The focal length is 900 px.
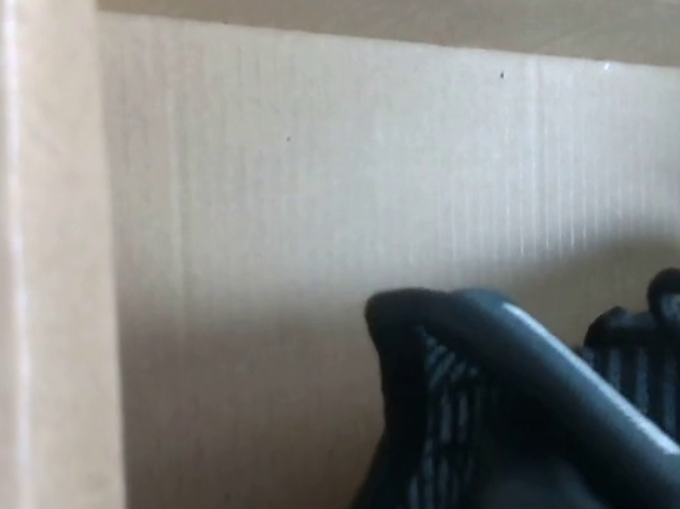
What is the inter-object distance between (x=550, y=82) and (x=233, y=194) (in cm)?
9.5

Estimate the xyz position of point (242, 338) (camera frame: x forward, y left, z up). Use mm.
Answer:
(197, 22, -19)

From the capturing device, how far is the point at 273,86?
7.96 inches

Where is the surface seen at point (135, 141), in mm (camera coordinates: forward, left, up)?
(187, 42, 24)

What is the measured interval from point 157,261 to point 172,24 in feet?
0.165

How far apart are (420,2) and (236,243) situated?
65 mm

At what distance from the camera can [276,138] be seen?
0.202m

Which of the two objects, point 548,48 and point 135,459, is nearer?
point 135,459

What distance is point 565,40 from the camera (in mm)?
228

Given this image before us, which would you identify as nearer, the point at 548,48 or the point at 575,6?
the point at 575,6

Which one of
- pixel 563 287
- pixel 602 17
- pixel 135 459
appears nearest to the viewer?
pixel 135 459

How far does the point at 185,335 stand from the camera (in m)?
0.191

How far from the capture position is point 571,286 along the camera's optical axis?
24.1 cm

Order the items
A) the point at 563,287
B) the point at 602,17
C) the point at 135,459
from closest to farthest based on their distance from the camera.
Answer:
the point at 135,459 < the point at 602,17 < the point at 563,287

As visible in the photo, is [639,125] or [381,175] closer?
[381,175]

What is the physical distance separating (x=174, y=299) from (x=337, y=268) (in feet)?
0.131

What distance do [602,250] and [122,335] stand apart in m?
0.133

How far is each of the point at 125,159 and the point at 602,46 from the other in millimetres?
126

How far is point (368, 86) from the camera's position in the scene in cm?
21.4

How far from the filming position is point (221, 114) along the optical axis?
19.6cm

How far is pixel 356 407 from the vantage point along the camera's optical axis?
21.0 cm

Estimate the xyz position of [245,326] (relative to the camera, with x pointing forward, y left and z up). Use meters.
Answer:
(0.198, 0.021, -0.016)

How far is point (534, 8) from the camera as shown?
0.658 feet
